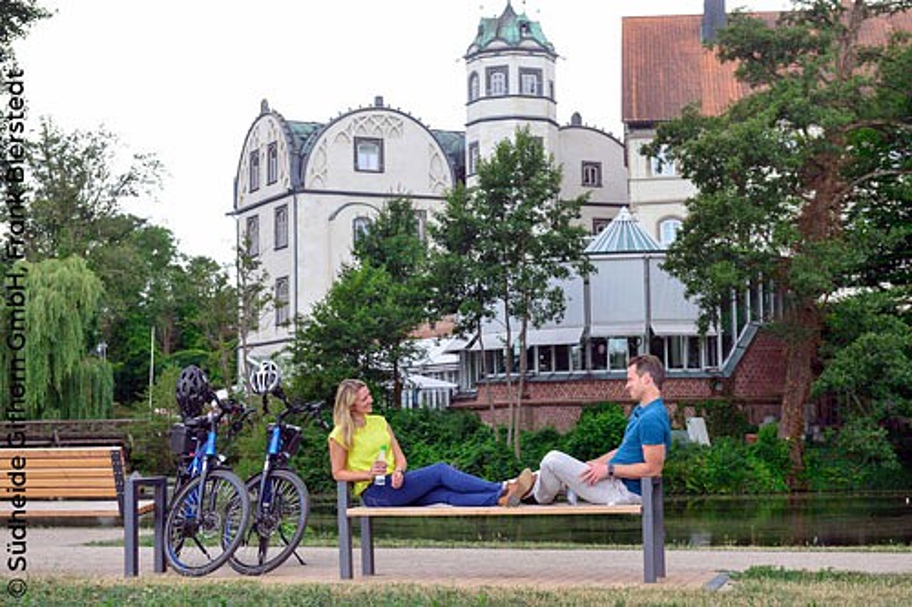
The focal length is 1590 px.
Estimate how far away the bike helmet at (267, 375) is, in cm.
1278.9
